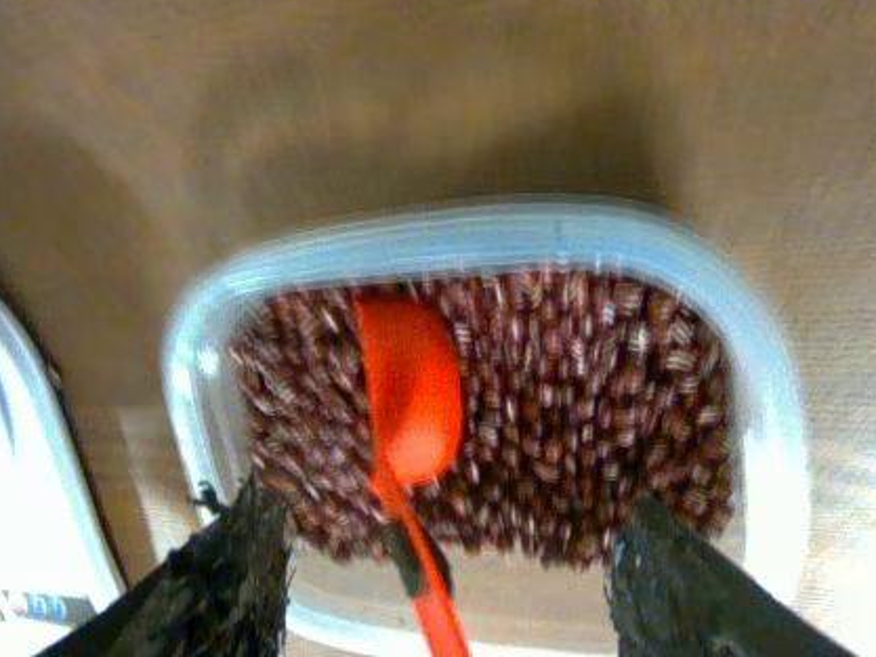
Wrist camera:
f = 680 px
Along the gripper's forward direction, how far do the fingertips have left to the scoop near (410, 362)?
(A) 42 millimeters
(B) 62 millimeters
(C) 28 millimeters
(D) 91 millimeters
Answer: D
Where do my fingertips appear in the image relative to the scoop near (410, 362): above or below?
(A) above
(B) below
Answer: B
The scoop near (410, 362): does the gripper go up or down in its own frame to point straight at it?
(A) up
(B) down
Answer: B
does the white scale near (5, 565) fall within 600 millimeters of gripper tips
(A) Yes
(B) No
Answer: A
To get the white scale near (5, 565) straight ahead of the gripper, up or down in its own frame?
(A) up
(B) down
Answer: B
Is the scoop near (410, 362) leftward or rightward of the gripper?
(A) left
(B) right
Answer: A
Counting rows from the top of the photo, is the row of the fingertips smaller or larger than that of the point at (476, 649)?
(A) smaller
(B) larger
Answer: A
